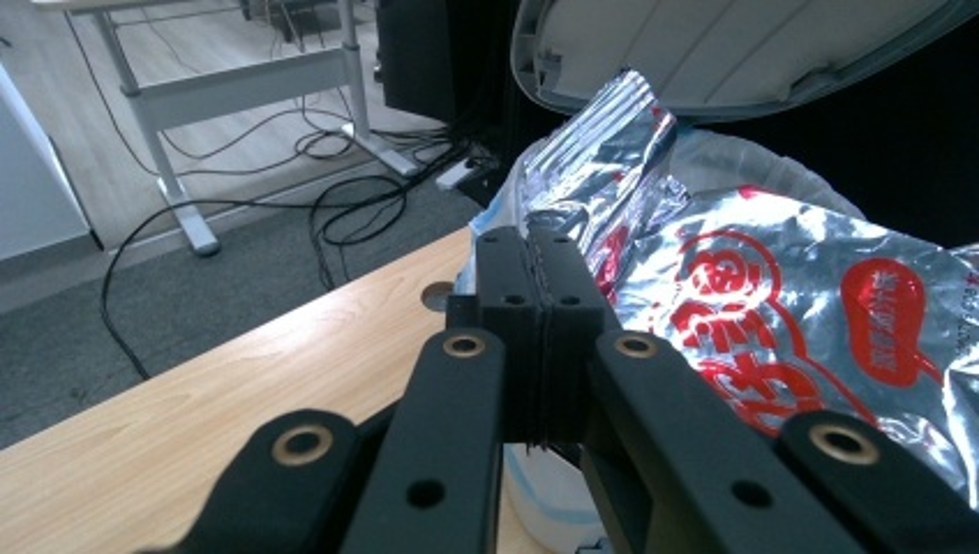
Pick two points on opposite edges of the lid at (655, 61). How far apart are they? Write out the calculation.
Real size ≈ 19.3 cm
Endpoints: (511, 61), (894, 61)
Size in pixels = 894 - 511 = 383 px
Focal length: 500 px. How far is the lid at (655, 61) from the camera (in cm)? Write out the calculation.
Distance from the camera = focal length * real size / size in pixels = 500 * 19.3 / 383 = 25.2 cm
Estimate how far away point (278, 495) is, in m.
0.052
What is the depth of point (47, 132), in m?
2.092
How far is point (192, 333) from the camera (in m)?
1.323
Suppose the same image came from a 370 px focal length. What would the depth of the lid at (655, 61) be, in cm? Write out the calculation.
Distance from the camera = focal length * real size / size in pixels = 370 * 19.3 / 383 = 18.6 cm
